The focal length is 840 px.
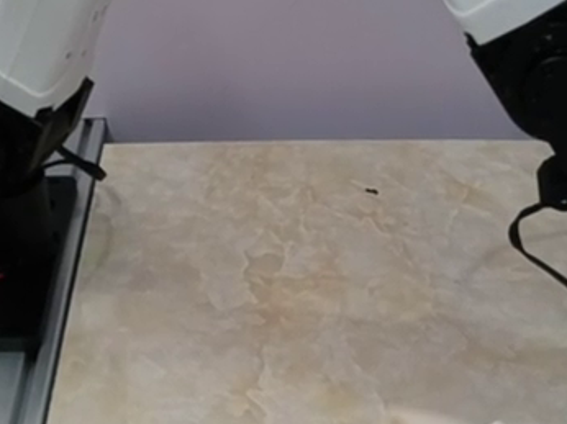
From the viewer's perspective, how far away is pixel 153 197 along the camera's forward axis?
658 mm

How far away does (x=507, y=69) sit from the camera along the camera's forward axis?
0.378m

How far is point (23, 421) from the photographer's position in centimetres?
45.4

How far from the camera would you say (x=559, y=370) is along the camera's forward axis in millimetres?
503

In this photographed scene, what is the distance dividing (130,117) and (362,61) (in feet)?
0.725

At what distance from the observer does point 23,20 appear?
17.22 inches

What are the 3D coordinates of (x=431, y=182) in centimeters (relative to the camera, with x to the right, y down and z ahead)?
(12.3, -2.5, 69.0)

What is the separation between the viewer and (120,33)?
2.390ft

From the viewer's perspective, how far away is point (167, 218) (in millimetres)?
634

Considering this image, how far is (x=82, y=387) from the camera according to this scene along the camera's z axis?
47.8cm

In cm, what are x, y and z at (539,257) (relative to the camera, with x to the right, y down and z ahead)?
(18.9, 3.3, 60.4)

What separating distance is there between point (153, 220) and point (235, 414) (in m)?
0.211

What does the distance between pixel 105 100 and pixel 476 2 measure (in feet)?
1.523

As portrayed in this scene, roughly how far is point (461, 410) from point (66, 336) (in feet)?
0.814

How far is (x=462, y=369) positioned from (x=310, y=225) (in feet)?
0.591

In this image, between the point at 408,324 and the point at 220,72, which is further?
the point at 220,72

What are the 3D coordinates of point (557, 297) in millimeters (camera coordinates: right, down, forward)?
(191, 58, 565)

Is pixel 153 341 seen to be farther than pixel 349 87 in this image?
No

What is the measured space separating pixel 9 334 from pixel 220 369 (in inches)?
5.27

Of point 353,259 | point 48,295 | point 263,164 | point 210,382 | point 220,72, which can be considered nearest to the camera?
point 210,382

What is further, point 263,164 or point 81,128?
point 81,128

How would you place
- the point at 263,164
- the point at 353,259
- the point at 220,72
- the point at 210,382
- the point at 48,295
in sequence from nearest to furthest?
1. the point at 210,382
2. the point at 48,295
3. the point at 353,259
4. the point at 263,164
5. the point at 220,72

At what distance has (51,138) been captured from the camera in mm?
502
